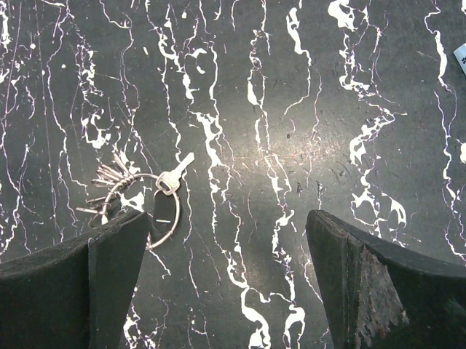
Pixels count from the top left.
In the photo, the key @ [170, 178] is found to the left of the gripper.
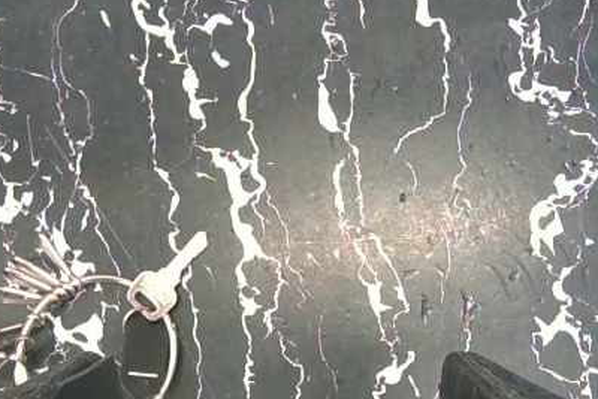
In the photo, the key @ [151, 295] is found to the left of the gripper.
